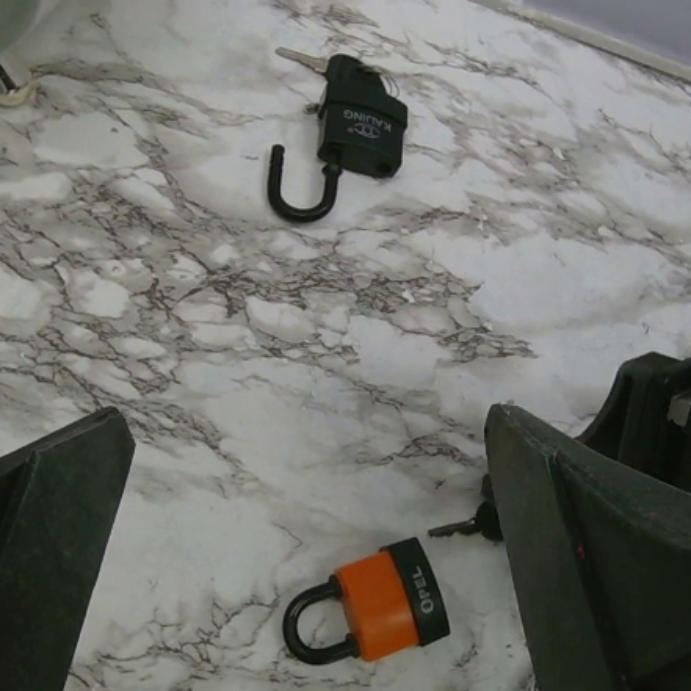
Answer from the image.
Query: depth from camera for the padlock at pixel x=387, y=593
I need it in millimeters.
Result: 275 mm
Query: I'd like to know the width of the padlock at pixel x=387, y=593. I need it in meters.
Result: 0.041 m
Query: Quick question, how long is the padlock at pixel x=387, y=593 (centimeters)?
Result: 7.3 cm
